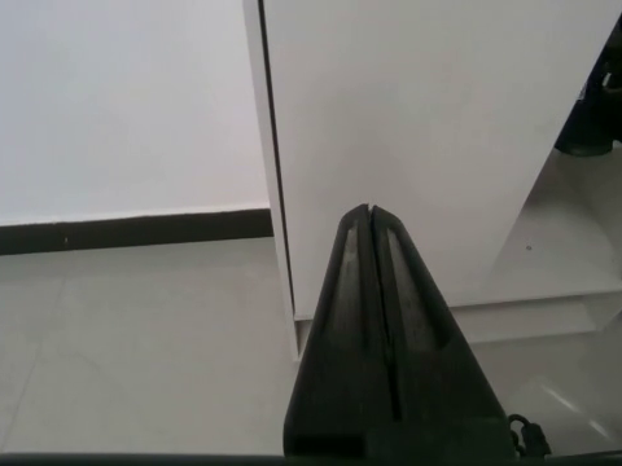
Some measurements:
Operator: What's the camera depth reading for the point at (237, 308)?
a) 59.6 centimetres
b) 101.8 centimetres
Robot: a
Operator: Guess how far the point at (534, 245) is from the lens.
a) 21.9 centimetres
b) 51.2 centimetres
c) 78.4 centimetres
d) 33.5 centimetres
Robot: b
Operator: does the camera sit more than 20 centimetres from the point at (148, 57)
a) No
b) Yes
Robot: b
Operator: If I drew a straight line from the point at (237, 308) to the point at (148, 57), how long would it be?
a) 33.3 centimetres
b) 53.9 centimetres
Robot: a
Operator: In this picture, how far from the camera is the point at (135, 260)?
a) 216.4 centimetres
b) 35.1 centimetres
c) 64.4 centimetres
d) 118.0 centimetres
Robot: c
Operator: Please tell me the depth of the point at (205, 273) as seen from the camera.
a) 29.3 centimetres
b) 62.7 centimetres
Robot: b
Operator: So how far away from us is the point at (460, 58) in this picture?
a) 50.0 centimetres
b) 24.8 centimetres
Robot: b
